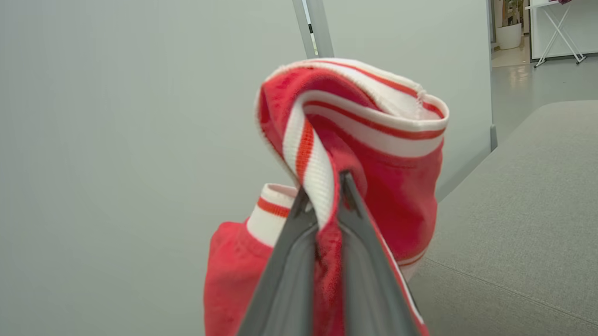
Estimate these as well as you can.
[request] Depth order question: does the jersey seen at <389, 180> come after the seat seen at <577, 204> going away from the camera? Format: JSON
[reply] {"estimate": false}
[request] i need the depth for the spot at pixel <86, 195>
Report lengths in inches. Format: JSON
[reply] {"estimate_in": 18.5}
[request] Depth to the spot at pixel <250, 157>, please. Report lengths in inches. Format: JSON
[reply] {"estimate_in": 24.9}
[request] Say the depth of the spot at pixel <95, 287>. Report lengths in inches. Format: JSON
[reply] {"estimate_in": 19.6}
